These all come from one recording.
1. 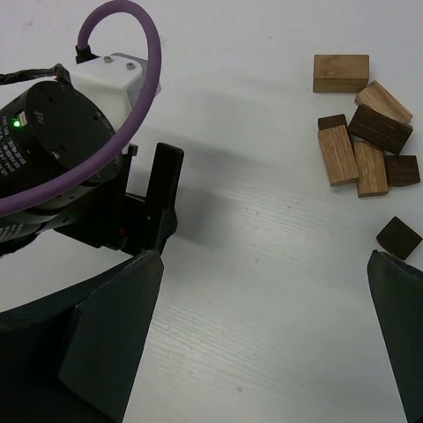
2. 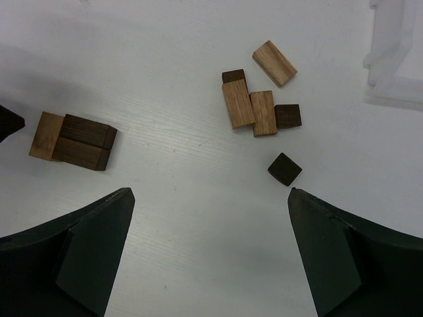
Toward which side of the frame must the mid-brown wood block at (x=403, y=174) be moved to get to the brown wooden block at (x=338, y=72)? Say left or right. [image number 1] Left
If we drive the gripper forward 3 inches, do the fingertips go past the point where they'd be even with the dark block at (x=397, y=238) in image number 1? No
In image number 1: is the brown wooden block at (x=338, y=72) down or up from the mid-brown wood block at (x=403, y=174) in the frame Up
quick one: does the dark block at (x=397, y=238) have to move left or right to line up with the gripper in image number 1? Left
